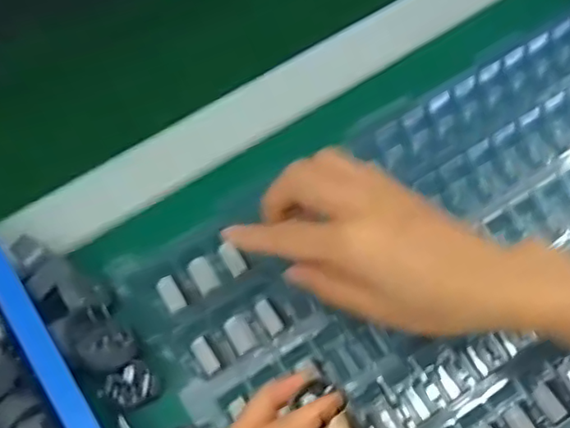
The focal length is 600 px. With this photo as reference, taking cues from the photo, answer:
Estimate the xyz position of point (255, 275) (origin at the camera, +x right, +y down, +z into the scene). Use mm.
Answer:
(-13, 37, 360)

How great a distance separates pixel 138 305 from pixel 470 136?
0.726 ft

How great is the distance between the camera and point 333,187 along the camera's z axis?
0.300 meters

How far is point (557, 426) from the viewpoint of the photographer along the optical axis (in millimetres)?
278

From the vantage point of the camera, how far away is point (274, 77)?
475mm

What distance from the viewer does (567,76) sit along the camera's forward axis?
1.231 feet

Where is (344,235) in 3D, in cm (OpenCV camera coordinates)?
(3.0, 1.0, 28.3)

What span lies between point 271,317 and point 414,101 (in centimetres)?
16.4

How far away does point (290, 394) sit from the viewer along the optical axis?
0.273 metres

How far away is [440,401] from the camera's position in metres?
0.299

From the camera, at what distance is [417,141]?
377 mm

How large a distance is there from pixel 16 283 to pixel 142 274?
0.065 m

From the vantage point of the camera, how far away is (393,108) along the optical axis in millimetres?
391

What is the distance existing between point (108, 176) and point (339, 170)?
0.672 ft

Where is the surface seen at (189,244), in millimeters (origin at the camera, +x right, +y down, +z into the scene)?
(-51, 20, 378)

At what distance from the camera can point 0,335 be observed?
0.371 meters
